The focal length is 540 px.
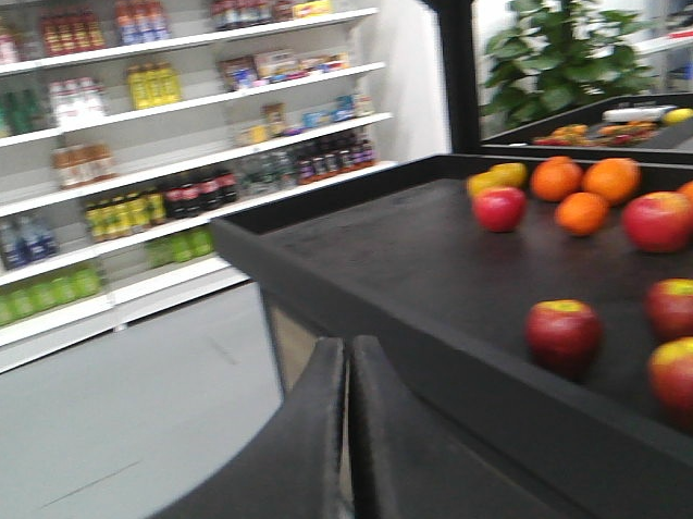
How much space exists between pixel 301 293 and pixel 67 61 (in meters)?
2.208

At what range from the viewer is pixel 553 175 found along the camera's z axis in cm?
114.5

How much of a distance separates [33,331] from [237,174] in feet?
4.431

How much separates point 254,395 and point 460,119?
1.175 m

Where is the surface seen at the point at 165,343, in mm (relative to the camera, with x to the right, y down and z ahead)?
(-830, 385, 2493)

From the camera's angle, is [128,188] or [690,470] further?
[128,188]

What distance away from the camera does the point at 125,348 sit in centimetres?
252.1

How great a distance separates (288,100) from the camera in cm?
333.7

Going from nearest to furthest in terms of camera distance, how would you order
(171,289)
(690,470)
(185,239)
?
(690,470) → (171,289) → (185,239)

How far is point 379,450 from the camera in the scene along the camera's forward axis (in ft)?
0.251

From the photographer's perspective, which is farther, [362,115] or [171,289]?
[362,115]

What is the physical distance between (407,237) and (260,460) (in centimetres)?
106.7

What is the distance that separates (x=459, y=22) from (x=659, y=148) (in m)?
0.612

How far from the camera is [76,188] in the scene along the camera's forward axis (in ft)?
8.665

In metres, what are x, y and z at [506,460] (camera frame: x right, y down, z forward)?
(0.181, 0.228, 0.622)

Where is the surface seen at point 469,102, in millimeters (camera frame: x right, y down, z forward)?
(348, -444, 1519)

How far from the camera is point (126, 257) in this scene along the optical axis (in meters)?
3.047

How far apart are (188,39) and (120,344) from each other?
5.047 ft

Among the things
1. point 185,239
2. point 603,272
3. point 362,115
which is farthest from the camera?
point 362,115

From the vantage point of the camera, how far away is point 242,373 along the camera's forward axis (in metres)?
2.096

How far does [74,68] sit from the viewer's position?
2.720 metres

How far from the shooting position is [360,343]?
11.2cm

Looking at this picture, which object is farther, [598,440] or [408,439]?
[598,440]
